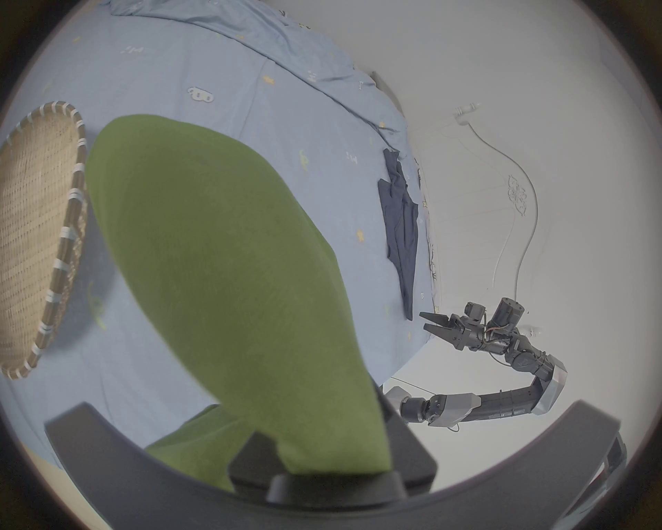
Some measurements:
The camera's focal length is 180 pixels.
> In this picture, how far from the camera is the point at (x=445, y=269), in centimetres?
90.3
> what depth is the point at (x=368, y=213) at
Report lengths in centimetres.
50.7
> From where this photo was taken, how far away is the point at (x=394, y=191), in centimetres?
63.8
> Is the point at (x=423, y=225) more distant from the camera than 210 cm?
No
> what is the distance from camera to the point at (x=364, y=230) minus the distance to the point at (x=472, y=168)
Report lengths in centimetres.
-31.1
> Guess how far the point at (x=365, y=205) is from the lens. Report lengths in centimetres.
49.9
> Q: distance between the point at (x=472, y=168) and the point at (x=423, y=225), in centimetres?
48.2
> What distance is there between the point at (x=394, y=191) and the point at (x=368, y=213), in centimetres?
23.0
